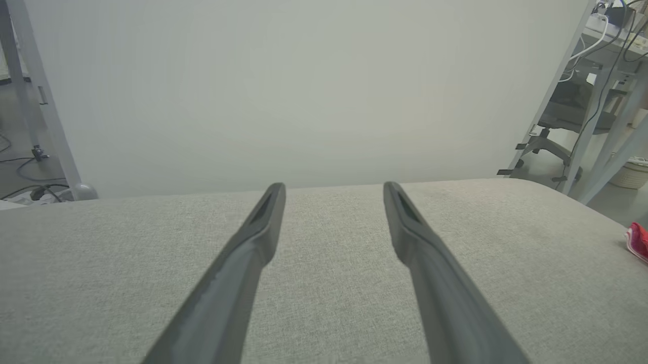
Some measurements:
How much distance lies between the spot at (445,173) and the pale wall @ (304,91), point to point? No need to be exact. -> I get 0.45 metres.
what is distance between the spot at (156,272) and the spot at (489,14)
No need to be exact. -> Looks like 0.70 metres.
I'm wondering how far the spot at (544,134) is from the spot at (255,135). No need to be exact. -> The distance is about 1.81 metres.
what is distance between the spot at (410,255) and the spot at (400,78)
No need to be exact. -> Looks like 0.51 metres.
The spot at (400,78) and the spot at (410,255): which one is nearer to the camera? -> The spot at (410,255) is in front.
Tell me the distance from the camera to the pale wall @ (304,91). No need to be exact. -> Close to 0.49 metres.
